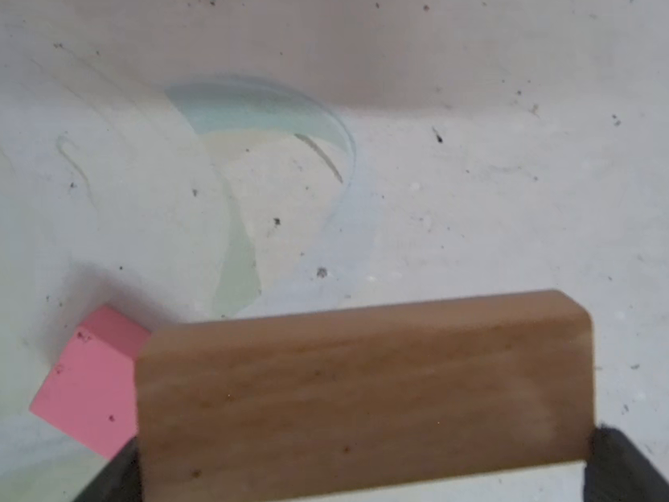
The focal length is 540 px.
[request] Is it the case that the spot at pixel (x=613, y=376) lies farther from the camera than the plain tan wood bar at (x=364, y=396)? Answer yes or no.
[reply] Yes
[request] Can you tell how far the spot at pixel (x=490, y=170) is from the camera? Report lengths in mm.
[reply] 155mm
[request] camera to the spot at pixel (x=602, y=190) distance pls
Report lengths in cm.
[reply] 15.5cm
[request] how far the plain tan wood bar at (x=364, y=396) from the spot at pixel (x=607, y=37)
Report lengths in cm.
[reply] 11.9cm
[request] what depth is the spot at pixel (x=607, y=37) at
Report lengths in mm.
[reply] 143mm
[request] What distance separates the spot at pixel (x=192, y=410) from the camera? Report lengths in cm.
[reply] 9.2cm
